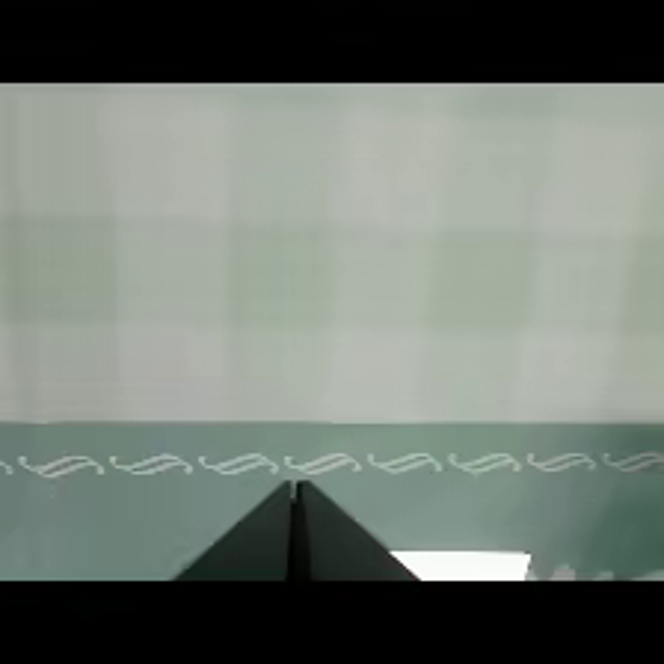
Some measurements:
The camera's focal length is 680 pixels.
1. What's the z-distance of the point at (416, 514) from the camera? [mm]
Approx. 320 millimeters.
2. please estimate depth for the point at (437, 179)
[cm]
Approx. 26 centimeters.
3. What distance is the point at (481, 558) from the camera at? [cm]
Approx. 33 centimeters.
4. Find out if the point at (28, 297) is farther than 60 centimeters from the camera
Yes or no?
No.
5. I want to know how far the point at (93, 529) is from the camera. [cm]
Approx. 30 centimeters.
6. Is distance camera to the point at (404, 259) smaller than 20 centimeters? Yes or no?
No.
